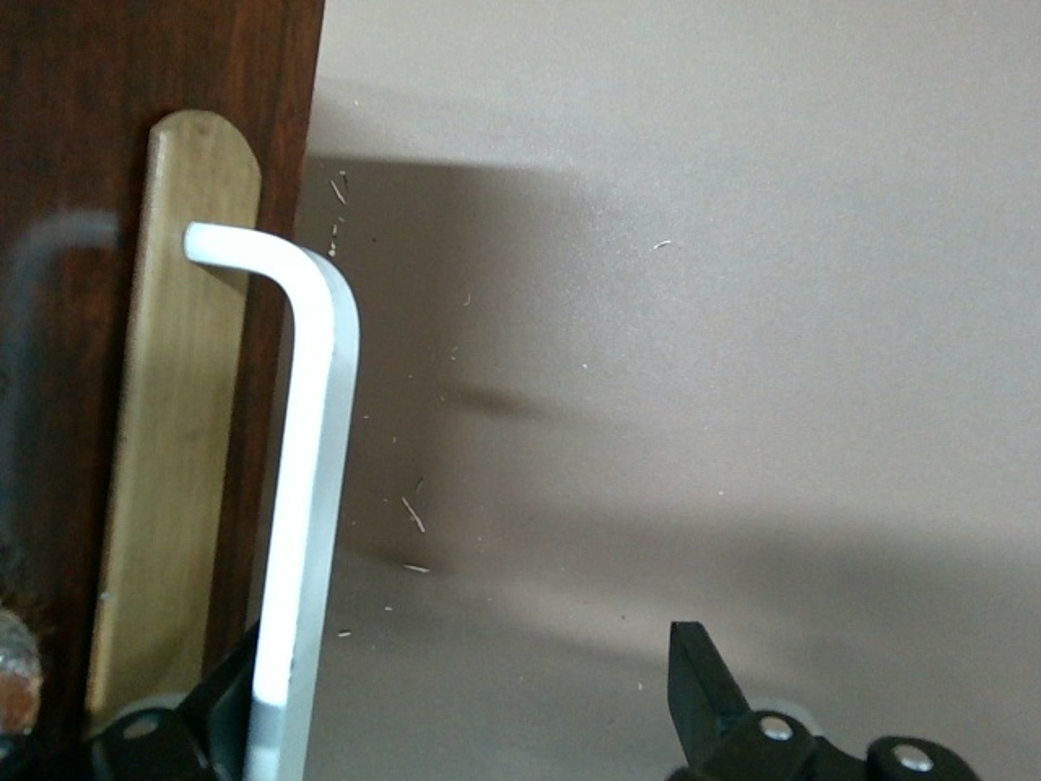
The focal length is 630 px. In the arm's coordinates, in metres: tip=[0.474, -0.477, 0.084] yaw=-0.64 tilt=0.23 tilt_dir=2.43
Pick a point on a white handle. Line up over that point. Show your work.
White handle: at (322, 308)
Going straight down, the gripper lands at: (552, 534)
Offset right in the image ≈ -0.010 m
Offset up in the image ≈ 0.081 m
Image right, in the arm's axes = (cos(yaw), sin(yaw)) = (cos(-0.64), sin(-0.64)) = (0.802, -0.597)
Image up, in the arm's axes = (-sin(yaw), cos(yaw)) = (0.597, 0.802)
Move = offset right × image right + offset up × image up = -0.010 × (0.802, -0.597) + 0.081 × (0.597, 0.802) = (0.040, 0.071) m
Goal = tip + move = (0.474, -0.477) + (0.040, 0.071) = (0.514, -0.406) m
Length of the move = √(0.040² + 0.071²) = 0.081 m
Lined up to begin with (within 0.02 m)? 0.081 ≥ 0.02, so no
